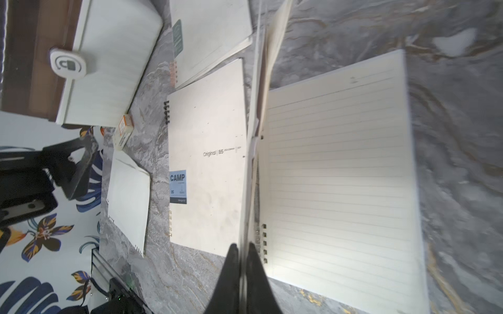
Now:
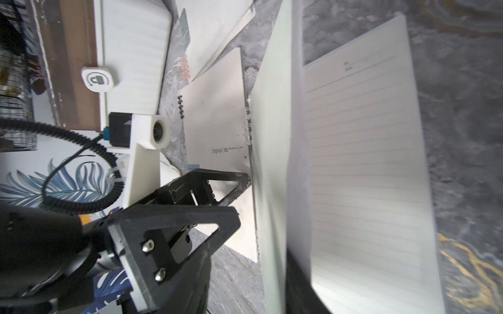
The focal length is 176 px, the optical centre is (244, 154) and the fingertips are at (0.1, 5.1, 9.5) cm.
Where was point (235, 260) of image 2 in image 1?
[208, 263]
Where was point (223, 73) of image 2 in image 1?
[220, 83]
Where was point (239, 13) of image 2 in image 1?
[238, 39]
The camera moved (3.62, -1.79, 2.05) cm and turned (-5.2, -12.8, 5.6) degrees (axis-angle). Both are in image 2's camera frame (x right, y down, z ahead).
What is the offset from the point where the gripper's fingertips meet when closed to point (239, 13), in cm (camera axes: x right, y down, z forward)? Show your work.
Match in image 1: (238, 39)
Lens distortion: small
Without the rotation = (238, 39) rotated by (5.2, 12.8, -5.6) degrees = (266, 13)
Shift in x = 266 - 239 = 27 px
Pixels from centre = 266 - 244 = 22 px
Depth = (focal length · move right - pixels from centre · move ahead) / shift = (176 · 3.62 - 22 · 2.05) / 27 = (637.12 - 45.1) / 27 = 592.02 / 27 = 21.9 cm
Right of the camera ≈ -0.6 cm
Down from the camera ≈ -16.3 cm
From the fingertips = (right, down, depth) - fingertips = (-0.6, -16.3, 21.9) - (0.1, 5.1, 9.5) = (-0.7, -21.4, 12.4) cm
Between the fingers? no
